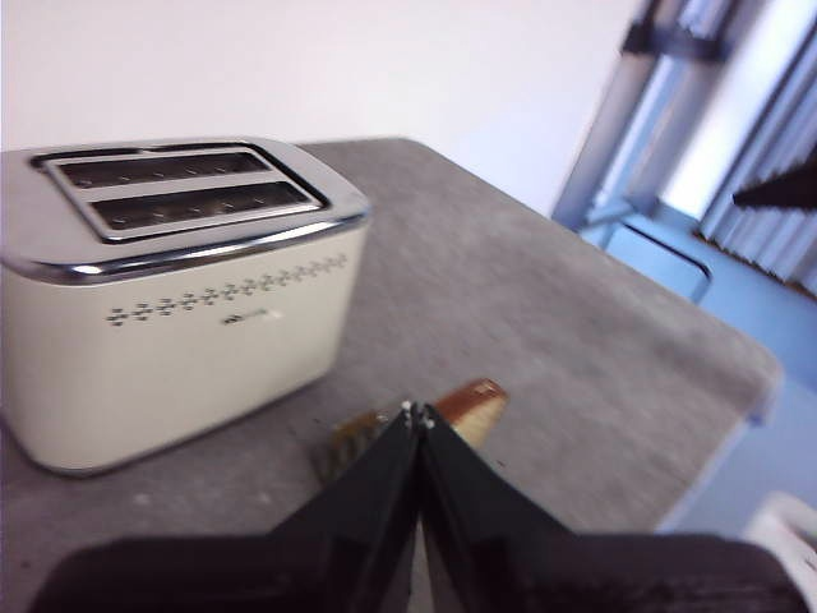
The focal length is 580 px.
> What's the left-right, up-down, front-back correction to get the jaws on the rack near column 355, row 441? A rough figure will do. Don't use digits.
Forty-nine millimetres left / one hundred eighty-three millimetres down / two hundred seventy millimetres forward.
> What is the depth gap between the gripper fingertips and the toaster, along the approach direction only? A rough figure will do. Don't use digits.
Two hundred six millimetres.
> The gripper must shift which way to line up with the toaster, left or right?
Left.
